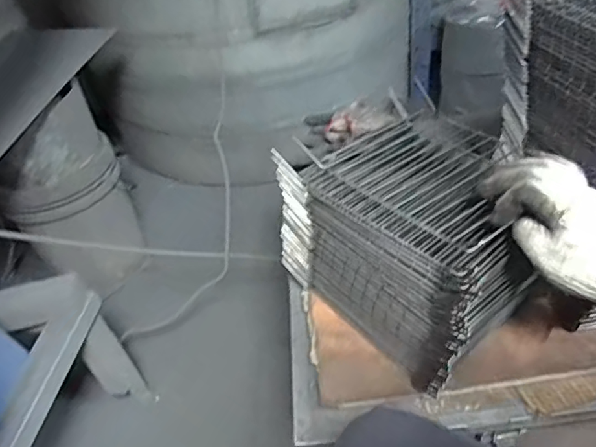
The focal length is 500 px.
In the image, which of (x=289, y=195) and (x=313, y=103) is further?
(x=313, y=103)

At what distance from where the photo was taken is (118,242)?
139.5 cm

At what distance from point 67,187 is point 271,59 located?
0.66m

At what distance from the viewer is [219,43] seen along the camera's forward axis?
1.41m

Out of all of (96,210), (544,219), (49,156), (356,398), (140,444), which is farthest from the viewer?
(96,210)

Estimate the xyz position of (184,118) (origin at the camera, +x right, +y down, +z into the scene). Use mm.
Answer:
(-340, -317, 1547)

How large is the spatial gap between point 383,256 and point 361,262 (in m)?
0.05

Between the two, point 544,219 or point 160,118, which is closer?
point 544,219

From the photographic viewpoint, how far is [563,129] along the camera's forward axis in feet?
1.94

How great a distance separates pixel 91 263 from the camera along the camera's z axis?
1396 mm

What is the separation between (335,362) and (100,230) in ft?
3.09

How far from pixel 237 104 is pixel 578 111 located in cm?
112.8

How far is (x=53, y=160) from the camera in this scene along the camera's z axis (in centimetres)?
122.5

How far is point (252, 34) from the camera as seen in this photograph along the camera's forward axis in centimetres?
140.6

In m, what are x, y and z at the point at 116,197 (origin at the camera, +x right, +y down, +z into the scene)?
(-0.485, -0.071, 1.398)

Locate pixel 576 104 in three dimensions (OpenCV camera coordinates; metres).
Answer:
(0.316, -0.135, 0.552)

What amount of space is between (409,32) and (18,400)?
5.142 feet

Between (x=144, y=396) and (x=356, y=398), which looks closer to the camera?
(x=356, y=398)

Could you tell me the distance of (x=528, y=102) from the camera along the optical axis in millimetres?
647

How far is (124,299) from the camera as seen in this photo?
4.584ft

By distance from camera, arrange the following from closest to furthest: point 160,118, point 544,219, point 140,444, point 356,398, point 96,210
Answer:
point 544,219 → point 356,398 → point 140,444 → point 96,210 → point 160,118

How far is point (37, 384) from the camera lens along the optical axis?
88.0 centimetres

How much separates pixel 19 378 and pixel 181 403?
36.7cm
